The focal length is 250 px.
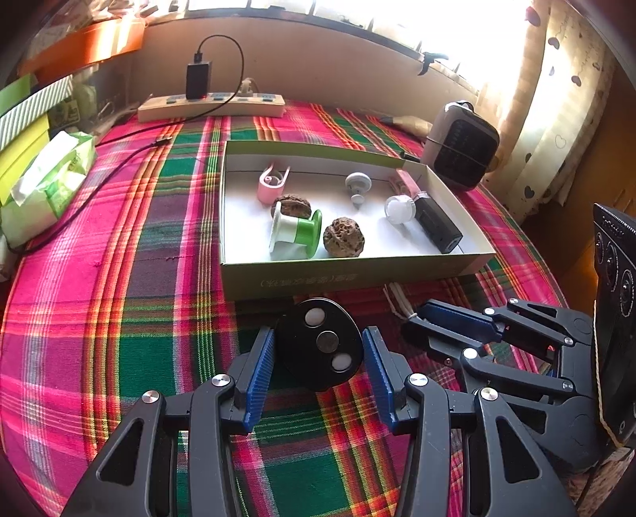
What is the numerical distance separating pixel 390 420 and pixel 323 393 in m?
0.06

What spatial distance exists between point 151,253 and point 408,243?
21.5cm

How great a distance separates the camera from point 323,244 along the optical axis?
188 mm

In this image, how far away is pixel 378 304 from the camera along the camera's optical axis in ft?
0.55

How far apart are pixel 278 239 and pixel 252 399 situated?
10.6 centimetres

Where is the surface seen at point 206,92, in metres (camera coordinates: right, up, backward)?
(-0.183, 0.293, -0.293)

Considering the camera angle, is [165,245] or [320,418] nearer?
[320,418]

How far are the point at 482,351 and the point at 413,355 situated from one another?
5.4 centimetres

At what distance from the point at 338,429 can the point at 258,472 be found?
0.05 metres

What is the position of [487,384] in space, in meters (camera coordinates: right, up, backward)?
(0.080, -0.054, -0.086)

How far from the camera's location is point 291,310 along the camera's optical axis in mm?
122

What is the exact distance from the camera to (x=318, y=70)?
0.42 meters

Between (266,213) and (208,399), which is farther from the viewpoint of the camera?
(266,213)

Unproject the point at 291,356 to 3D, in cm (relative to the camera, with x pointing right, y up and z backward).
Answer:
(-1.3, -4.3, -11.6)

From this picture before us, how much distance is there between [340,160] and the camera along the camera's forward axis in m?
0.24

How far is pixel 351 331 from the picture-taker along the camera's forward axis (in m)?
0.12

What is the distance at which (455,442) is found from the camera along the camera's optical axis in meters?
0.11

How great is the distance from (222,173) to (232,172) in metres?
0.06

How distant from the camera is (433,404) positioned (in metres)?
0.06

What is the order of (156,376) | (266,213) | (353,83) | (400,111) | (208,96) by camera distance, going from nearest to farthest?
(156,376) → (266,213) → (208,96) → (353,83) → (400,111)

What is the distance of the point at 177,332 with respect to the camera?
0.12 metres

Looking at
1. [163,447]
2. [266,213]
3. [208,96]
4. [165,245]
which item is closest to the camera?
[163,447]

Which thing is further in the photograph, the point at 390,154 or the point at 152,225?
the point at 390,154
